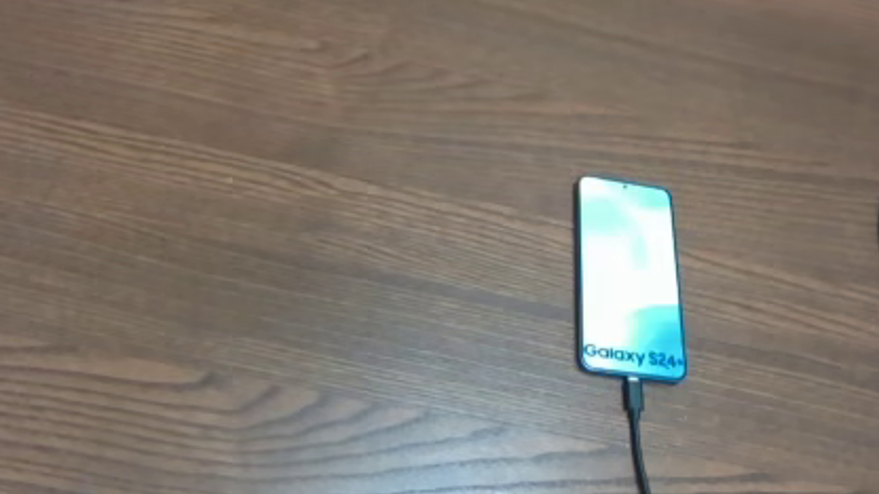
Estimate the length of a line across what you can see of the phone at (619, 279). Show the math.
Actual size ~ 7.5 cm
Opposite edges: (577, 279), (677, 279)
Size in the image = 677 - 577 = 100 px
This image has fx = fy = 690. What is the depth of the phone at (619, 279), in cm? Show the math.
Depth = focal length * actual size / size in the image = 690 * 7.5 / 100 = 51.8 cm
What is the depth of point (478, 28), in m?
0.576
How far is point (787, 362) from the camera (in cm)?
49.2
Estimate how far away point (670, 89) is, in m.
0.586
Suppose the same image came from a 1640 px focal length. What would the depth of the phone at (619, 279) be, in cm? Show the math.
Depth = focal length * actual size / size in the image = 1640 * 7.5 / 100 = 123.0 cm
